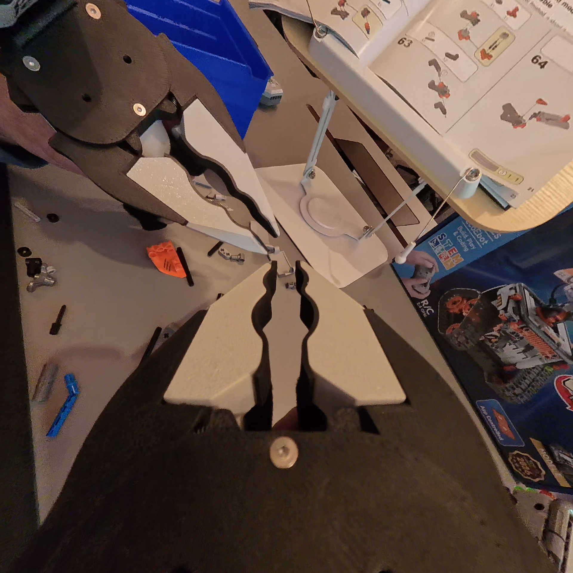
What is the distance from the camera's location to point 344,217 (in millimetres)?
401

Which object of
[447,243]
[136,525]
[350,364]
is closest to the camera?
[136,525]

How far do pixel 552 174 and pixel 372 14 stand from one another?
0.670 ft

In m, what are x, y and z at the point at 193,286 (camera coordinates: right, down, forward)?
(-0.095, 0.000, 0.246)

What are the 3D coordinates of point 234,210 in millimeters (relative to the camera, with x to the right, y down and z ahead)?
(-69, -100, 318)

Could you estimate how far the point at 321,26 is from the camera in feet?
0.725

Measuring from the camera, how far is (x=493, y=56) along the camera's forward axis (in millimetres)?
208

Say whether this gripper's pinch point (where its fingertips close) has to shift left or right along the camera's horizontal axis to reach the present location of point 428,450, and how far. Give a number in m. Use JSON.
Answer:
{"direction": "right", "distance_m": 0.031}

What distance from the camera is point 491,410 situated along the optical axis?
0.989ft

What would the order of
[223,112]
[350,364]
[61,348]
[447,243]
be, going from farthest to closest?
[447,243]
[61,348]
[223,112]
[350,364]

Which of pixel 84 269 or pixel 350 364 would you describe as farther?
pixel 84 269

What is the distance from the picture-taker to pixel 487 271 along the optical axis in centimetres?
29.1

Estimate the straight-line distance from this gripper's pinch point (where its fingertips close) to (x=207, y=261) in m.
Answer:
0.144

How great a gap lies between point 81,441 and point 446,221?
0.434m

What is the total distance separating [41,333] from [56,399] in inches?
2.02

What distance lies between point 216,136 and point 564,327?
36.6 cm

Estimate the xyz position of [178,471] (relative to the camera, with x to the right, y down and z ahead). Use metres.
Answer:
(-0.021, 0.036, 0.047)

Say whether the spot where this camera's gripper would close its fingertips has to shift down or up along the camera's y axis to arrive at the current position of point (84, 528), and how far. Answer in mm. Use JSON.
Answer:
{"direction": "down", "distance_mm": 55}

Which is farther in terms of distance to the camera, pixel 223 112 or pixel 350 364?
pixel 223 112

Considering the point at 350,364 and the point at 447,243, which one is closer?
the point at 350,364

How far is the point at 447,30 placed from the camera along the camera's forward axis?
210 mm

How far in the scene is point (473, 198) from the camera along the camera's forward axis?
0.734ft

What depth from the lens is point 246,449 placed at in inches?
1.96

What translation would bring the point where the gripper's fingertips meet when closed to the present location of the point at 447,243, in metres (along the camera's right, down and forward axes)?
(0.217, -0.044, 0.172)

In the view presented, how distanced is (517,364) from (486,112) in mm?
266

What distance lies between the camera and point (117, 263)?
0.226m

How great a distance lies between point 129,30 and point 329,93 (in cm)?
20.7
